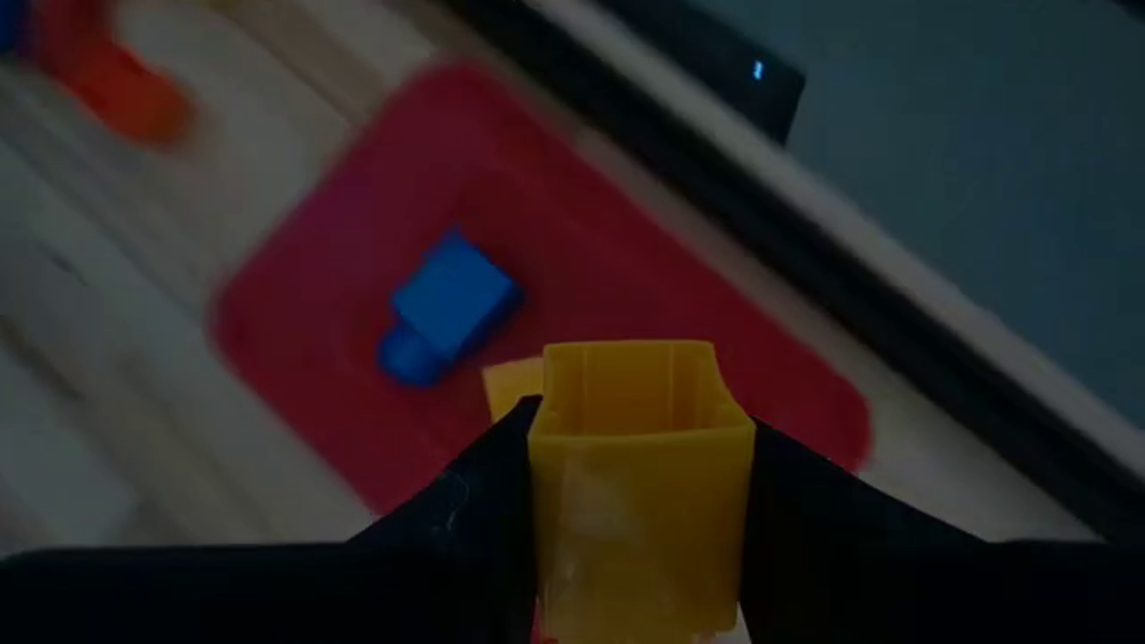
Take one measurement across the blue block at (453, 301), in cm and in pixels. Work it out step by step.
Physical span ≈ 5.9 cm
Edge pixels: (389, 375), (490, 259)
Span in pixels = √((490 − 389)² + (375 − 259)²) = 154 px
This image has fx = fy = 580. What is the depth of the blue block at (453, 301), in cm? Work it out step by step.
Depth = focal length × physical span ÷ span in pixels = 580 × 5.9 ÷ 154 = 22.2 cm
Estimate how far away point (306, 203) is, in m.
0.256
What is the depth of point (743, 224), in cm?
22.1
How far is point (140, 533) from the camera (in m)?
0.250
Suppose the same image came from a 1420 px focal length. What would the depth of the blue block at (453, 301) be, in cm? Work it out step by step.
Depth = focal length × physical span ÷ span in pixels = 1420 × 5.9 ÷ 154 = 54.4 cm
